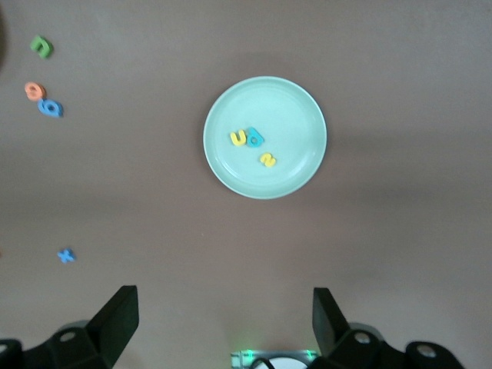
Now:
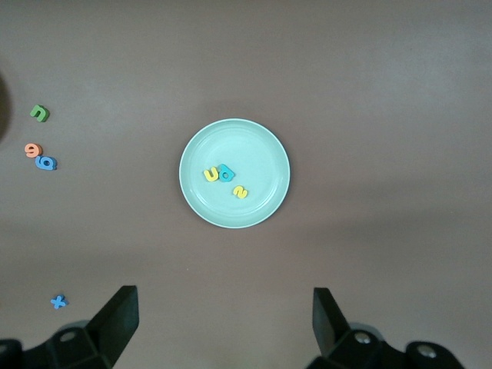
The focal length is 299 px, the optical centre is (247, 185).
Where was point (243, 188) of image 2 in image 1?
[271, 156]
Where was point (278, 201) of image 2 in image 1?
[308, 174]
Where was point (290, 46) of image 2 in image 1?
out of view
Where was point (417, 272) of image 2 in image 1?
[436, 256]
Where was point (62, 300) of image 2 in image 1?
[70, 255]
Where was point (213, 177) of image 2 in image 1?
[240, 141]
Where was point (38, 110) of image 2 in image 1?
[40, 42]
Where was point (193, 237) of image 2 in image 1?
[211, 202]
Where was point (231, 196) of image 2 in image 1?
[257, 163]
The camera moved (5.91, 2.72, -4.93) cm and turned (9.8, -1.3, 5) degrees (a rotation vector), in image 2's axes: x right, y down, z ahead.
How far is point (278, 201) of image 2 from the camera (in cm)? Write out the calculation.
Match in image 1: (308, 174)
Lens distortion: small
With the camera's turn undone = (308, 174) rotated by (-9.8, 1.3, -5) degrees = (317, 220)
Disparity in x = 317 - 278 = 39 px
Pixels from centre = 317 - 247 = 70 px
Depth = (focal length * move right - pixels from centre * move ahead) / disparity = (299 * 5.91 - 70 * (-4.93)) / 39 = (1767.09 - (-345.1)) / 39 = 2112.19 / 39 = 54.2 cm
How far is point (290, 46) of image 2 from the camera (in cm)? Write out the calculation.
Match in image 1: out of view, so can't triangulate
Depth: about 51.9 cm
